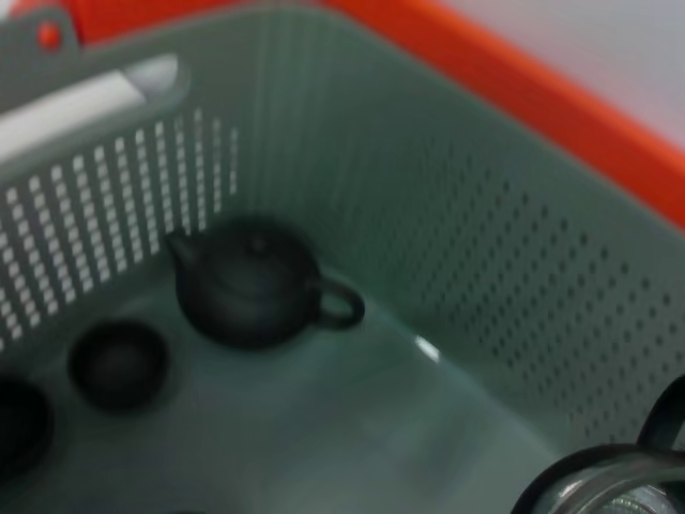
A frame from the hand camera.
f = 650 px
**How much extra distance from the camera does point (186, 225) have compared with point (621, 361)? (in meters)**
The depth gap between point (621, 361) and the farther point (186, 225) is 0.06 m.

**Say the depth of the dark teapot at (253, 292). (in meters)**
The dark teapot at (253, 292) has a depth from the camera of 0.34 m.

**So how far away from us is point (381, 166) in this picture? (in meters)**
Point (381, 166) has a depth from the camera of 0.33 m.

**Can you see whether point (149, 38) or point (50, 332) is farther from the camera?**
Comparing how far point (149, 38) and point (50, 332) are from the camera, the farther is point (50, 332).

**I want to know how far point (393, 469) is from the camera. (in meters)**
The photo places point (393, 469) at a depth of 0.34 m.

